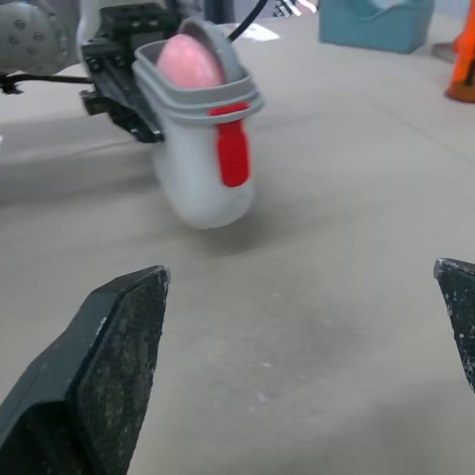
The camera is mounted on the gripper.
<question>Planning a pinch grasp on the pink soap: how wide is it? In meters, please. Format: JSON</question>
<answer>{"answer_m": 0.021}</answer>
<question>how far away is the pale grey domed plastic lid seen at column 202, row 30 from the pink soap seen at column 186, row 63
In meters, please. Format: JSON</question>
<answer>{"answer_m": 0.019}</answer>
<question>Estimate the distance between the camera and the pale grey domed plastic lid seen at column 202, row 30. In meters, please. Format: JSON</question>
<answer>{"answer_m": 0.174}</answer>
